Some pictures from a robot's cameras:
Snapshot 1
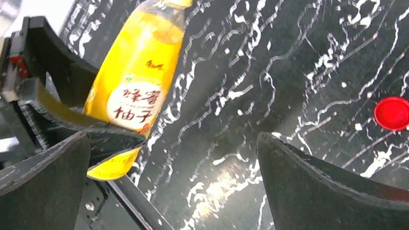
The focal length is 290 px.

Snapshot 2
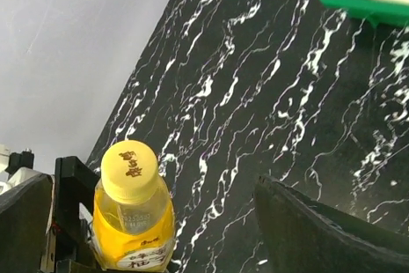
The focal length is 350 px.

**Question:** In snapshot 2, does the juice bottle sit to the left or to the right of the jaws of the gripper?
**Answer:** Left

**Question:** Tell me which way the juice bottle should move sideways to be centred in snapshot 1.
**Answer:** Right

